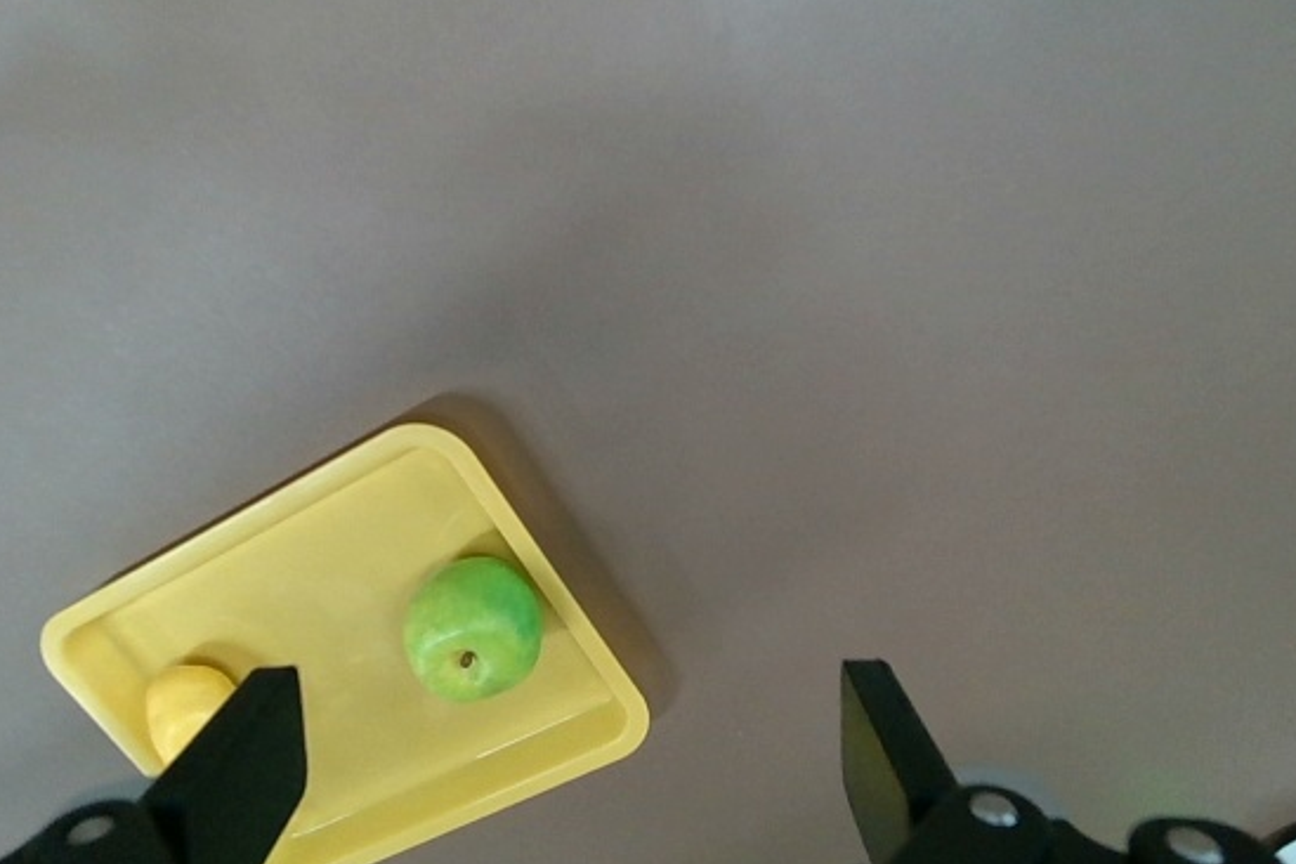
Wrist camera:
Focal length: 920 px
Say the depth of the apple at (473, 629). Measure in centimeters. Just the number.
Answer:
51.1
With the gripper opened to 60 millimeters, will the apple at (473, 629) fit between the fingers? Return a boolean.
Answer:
False
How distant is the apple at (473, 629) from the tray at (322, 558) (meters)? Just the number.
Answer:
0.132
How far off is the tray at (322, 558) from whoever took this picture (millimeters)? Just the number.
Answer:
582
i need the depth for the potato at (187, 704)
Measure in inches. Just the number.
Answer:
22.8
